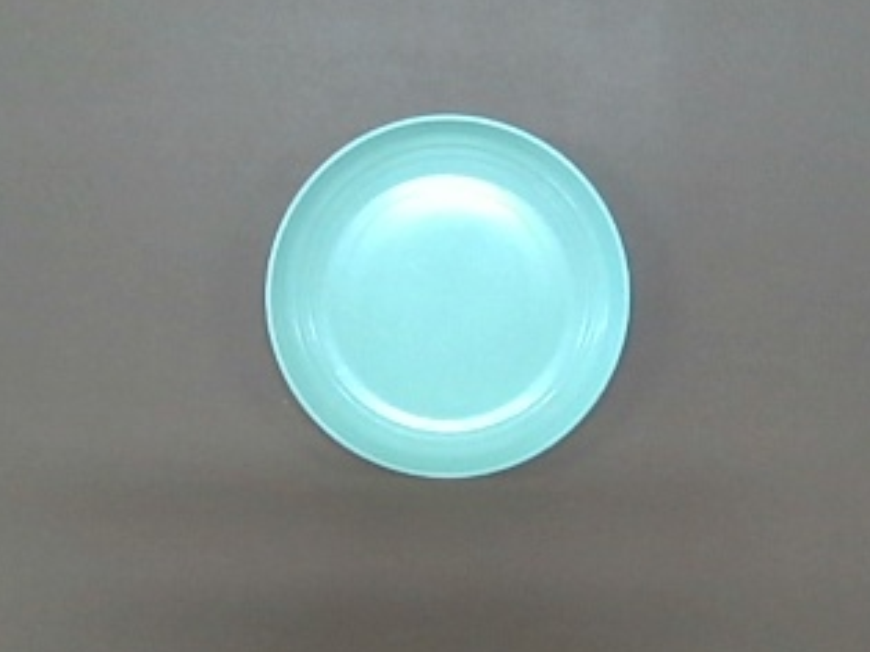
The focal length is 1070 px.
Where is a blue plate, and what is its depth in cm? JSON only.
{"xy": [448, 272], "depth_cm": 59.8}
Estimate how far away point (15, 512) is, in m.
0.626
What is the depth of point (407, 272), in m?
0.597
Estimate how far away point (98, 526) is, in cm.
62.7
